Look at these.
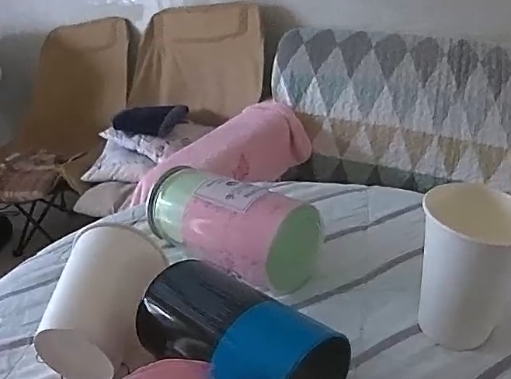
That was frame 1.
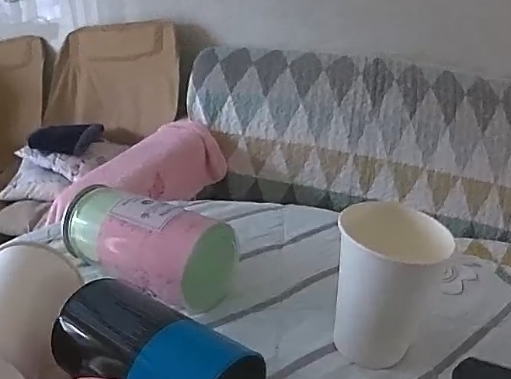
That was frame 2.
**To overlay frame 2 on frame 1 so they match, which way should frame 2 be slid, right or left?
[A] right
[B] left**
[A]

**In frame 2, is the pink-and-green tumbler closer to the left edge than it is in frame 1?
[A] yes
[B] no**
[A]

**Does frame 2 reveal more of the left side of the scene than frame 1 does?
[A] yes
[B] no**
[B]

